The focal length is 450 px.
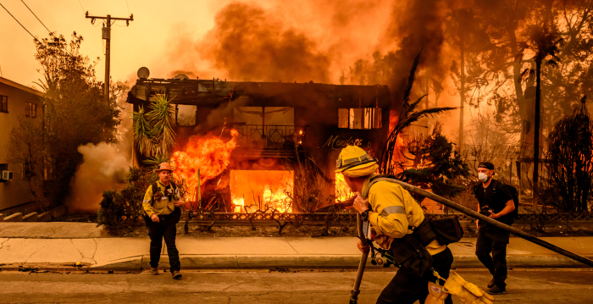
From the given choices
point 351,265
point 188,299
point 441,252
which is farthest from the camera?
point 351,265

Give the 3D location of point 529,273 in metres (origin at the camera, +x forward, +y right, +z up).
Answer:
(7.00, 3.62, -1.90)

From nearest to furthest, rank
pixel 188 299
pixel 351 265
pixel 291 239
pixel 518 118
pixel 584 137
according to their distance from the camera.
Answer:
pixel 188 299
pixel 351 265
pixel 291 239
pixel 584 137
pixel 518 118

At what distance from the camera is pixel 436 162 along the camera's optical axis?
1188 cm

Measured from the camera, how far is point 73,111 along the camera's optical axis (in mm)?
19109

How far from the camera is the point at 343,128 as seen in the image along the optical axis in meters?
17.3

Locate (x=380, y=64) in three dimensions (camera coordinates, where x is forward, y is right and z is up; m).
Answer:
(20.61, 3.86, 4.00)

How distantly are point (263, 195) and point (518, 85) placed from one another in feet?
70.8

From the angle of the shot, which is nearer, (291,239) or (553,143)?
(291,239)

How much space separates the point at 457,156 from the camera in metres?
11.9

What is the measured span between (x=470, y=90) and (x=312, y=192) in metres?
25.3

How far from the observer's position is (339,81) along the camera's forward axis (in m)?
22.5

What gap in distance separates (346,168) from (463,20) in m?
20.1

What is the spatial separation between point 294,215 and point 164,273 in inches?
145

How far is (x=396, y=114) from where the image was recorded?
1786cm

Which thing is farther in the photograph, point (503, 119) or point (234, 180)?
point (503, 119)

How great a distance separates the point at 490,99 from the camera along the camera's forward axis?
103ft

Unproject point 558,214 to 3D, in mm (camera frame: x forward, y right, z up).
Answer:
(10438, 6083, -1454)

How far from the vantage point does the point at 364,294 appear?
561 cm

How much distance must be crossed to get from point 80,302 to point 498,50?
28333 mm

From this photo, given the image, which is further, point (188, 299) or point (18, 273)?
point (18, 273)

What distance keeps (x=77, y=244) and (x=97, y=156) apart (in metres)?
13.0

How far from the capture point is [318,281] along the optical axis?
20.6ft
